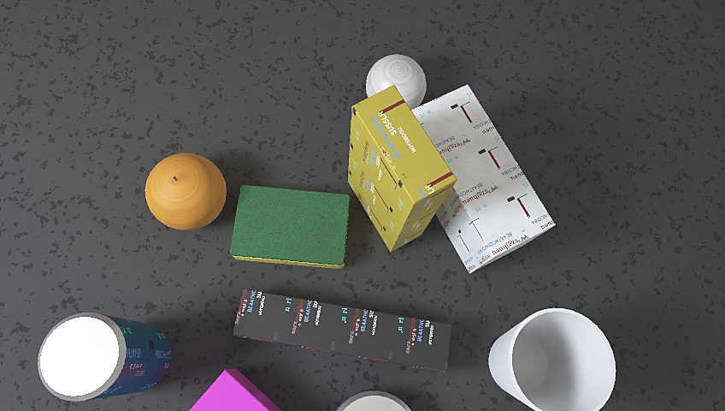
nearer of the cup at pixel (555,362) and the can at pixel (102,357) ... can
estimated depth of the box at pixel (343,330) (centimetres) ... 49
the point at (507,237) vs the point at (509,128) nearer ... point at (507,237)
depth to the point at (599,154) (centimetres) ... 60
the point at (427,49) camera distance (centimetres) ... 63
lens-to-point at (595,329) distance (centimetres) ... 44
